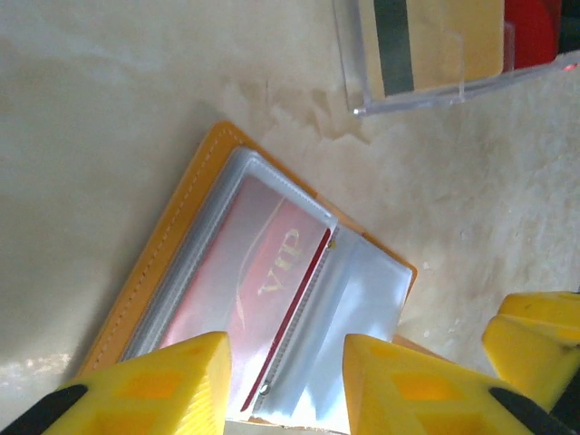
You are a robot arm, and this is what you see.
Relative to the card holder seen at (250, 257), the gripper is on the right.
As seen in the photo, from the gripper the red credit card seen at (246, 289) is off to the left.
